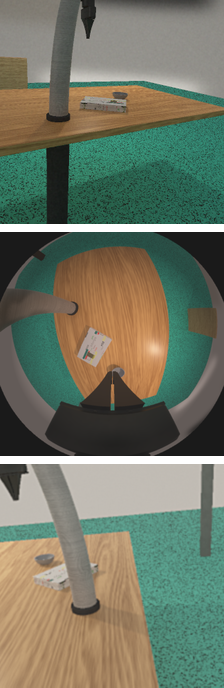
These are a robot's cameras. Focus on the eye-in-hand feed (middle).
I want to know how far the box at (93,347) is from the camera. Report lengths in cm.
About 42.8 cm.
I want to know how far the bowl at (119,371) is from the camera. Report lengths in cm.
About 50.4 cm.
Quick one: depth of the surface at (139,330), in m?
About 0.426 m.
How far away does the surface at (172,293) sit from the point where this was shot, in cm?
About 80.1 cm.
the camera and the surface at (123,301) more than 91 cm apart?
Nope.
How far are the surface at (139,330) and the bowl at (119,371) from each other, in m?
About 0.313 m.
